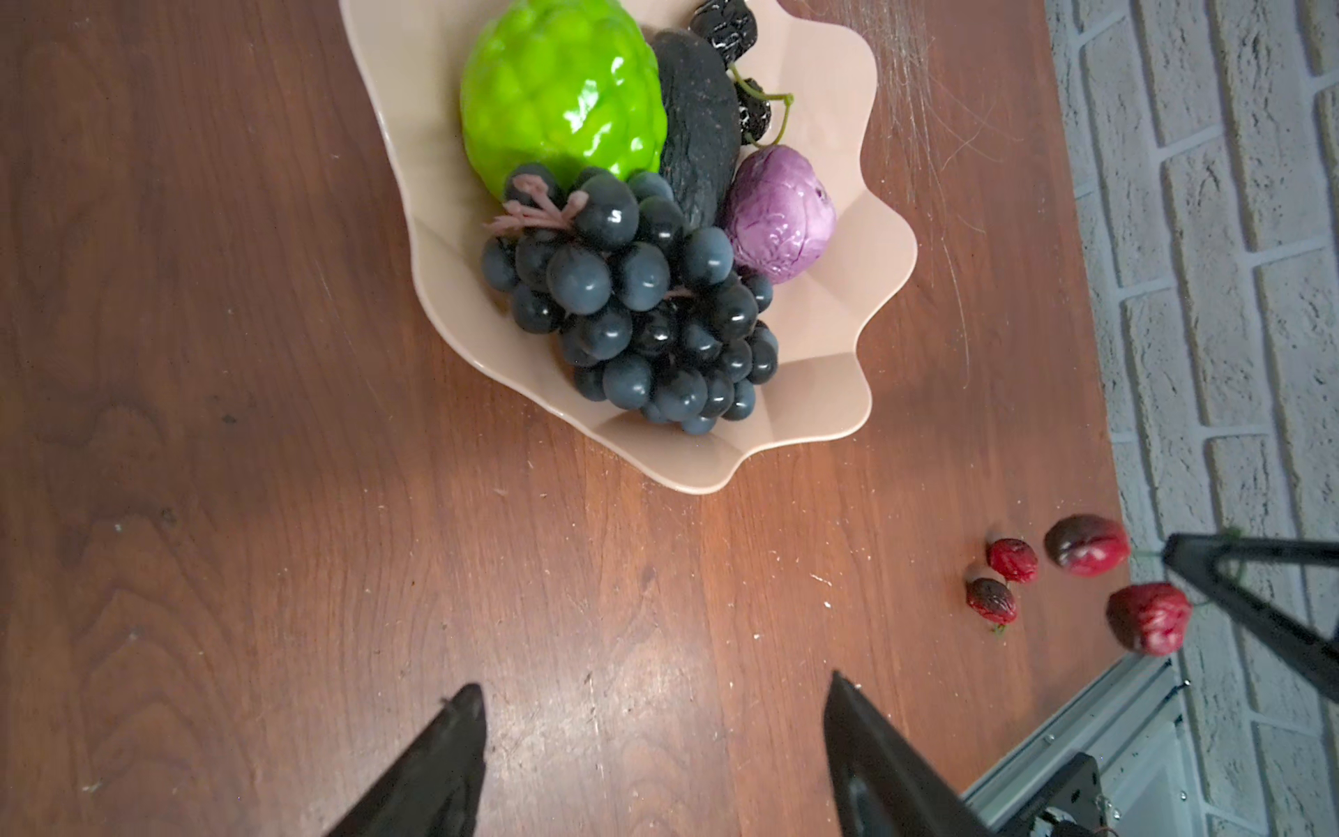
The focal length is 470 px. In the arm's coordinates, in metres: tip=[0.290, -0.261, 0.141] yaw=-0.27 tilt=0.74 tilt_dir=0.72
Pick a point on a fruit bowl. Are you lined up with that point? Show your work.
Fruit bowl: at (411, 39)
Going straight down, the gripper lands at: (521, 591)
Error right in the picture ~ -0.054 m
Error up in the picture ~ 0.179 m
Picture right, in the arm's axes = (cos(yaw), sin(yaw)) = (cos(-0.27), sin(-0.27)) = (0.964, -0.267)
Picture up, in the arm's axes = (-sin(yaw), cos(yaw)) = (0.267, 0.964)
Move = error right * picture right + error up * picture up = -0.054 * (0.964, -0.267) + 0.179 * (0.267, 0.964) = (-0.004, 0.187) m
New position = tip + move = (0.290, -0.261) + (-0.004, 0.187) = (0.286, -0.074) m
Length of the move = sqrt((-0.004)**2 + 0.187**2) = 0.187 m
Lined up (within 0.02 m)? 0.187 >= 0.02, so no
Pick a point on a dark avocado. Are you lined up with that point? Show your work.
Dark avocado: at (699, 155)
Going straight down, the gripper lands at: (521, 591)
Error right in the picture ~ 0.057 m
Error up in the picture ~ 0.176 m
Picture right, in the arm's axes = (cos(yaw), sin(yaw)) = (cos(-0.27), sin(-0.27)) = (0.964, -0.267)
Picture up, in the arm's axes = (-sin(yaw), cos(yaw)) = (0.267, 0.964)
Move = error right * picture right + error up * picture up = 0.057 * (0.964, -0.267) + 0.176 * (0.267, 0.964) = (0.102, 0.154) m
New position = tip + move = (0.290, -0.261) + (0.102, 0.154) = (0.392, -0.107) m
Length of the move = sqrt(0.102**2 + 0.154**2) = 0.185 m
Lined up (within 0.02 m)? 0.185 >= 0.02, so no
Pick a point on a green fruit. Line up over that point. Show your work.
Green fruit: at (560, 85)
Going straight down, the gripper lands at: (521, 591)
Error right in the picture ~ -0.011 m (measured parallel to the ground, though from here the point appears right of the landing spot)
Error up in the picture ~ 0.160 m
Picture right, in the arm's axes = (cos(yaw), sin(yaw)) = (cos(-0.27), sin(-0.27)) = (0.964, -0.267)
Picture up, in the arm's axes = (-sin(yaw), cos(yaw)) = (0.267, 0.964)
Move = error right * picture right + error up * picture up = -0.011 * (0.964, -0.267) + 0.160 * (0.267, 0.964) = (0.032, 0.157) m
New position = tip + move = (0.290, -0.261) + (0.032, 0.157) = (0.322, -0.104) m
Length of the move = sqrt(0.032**2 + 0.157**2) = 0.160 m
Lined up before the move (within 0.02 m)? 0.160 >= 0.02, so no
